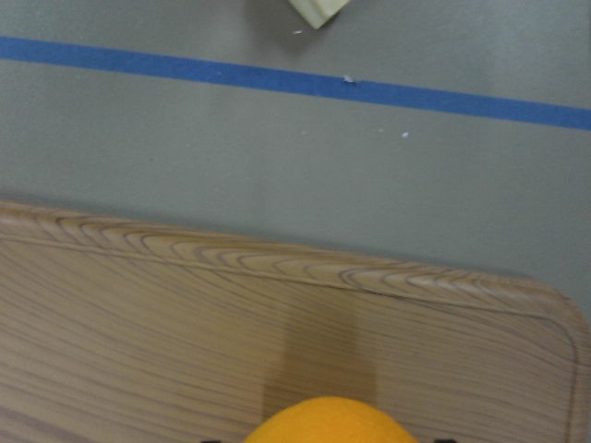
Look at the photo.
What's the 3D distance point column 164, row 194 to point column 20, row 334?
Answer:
7.7cm.
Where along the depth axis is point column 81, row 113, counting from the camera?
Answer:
18.6cm.
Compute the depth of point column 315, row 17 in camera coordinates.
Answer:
18.4cm.
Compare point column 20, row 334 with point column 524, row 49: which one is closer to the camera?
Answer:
Point column 20, row 334.
